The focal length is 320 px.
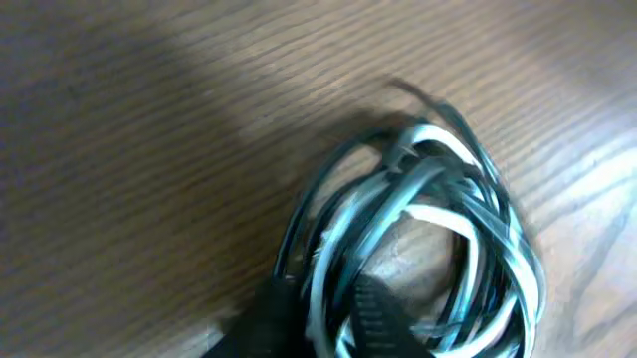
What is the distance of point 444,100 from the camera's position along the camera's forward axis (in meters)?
0.14

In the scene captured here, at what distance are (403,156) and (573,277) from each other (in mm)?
116

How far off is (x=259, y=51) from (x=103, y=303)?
0.315ft

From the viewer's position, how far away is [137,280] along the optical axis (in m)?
0.10

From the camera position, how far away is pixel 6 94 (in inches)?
3.60

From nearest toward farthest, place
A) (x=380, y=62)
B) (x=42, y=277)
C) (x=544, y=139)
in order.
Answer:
(x=42, y=277)
(x=380, y=62)
(x=544, y=139)

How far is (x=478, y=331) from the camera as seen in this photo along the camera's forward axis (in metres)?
0.13

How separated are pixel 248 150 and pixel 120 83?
4.4cm

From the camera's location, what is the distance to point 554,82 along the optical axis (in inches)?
6.01

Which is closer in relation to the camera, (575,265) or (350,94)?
(350,94)

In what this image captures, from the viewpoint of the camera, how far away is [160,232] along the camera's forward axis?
104mm

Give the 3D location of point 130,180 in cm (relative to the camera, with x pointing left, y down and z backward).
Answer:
(6.0, 0.0, -10.1)

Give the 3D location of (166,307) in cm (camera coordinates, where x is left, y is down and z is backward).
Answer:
(5.0, 4.2, -10.4)

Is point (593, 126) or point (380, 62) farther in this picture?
point (593, 126)

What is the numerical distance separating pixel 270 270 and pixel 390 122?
0.07 metres

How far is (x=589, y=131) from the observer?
0.16 metres

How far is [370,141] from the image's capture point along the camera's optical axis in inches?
4.91
